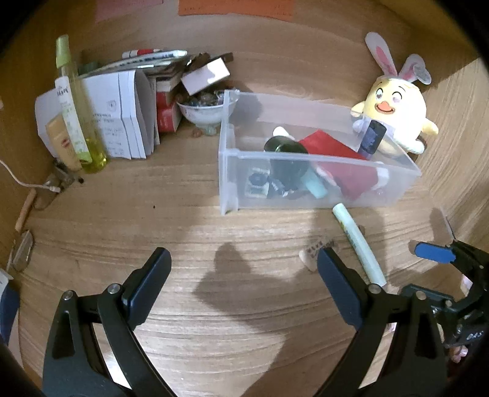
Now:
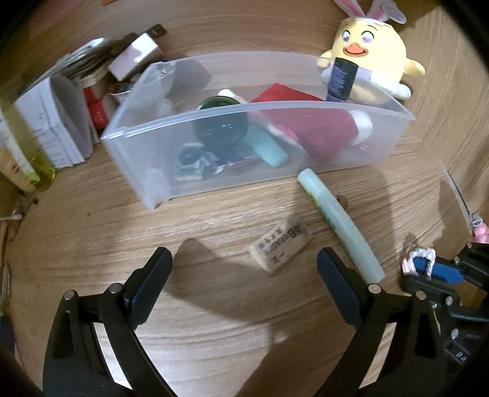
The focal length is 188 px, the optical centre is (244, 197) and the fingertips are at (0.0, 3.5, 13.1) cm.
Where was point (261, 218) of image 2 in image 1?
[306, 233]
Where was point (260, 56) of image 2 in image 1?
[309, 105]
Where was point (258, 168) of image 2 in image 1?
[305, 197]
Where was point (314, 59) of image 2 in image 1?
[350, 109]
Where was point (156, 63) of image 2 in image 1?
[229, 91]
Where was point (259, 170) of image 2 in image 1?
[306, 199]
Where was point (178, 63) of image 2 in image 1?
[244, 95]
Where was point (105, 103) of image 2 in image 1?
[173, 111]
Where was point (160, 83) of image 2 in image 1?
[228, 109]
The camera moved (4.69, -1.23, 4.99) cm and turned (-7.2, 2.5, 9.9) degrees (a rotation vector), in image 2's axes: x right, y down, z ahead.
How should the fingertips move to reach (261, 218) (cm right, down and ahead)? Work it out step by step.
In image 1: (306, 233)
Lens distortion: too large to triangulate
Estimated depth ≈ 14.0 cm
Right of the camera = (x - centre x) * depth / focal length = (261 - 244) * 14.0 / 188 = 1.3 cm
Down from the camera = (y - centre y) * depth / focal length = (218 - 197) * 14.0 / 188 = 1.6 cm
From the fingertips = (right, down, depth) - fingertips = (1.3, 1.6, 14.0) - (0.0, 3.5, 13.1) = (1.3, -1.9, 0.9) cm
Is that point where the fingertips would close? maybe
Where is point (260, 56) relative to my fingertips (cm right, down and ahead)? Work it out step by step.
In image 1: (309, 105)
Lens distortion: too large to triangulate
Estimated depth ≈ 18.9 cm
Right of the camera ≈ 2.1 cm
Down from the camera ≈ -17.9 cm
From the fingertips = (right, down, depth) - fingertips = (2.1, -17.9, 18.9) - (0.0, 3.5, 13.1) = (2.1, -21.4, 5.8) cm
Is that point where the fingertips would close? no
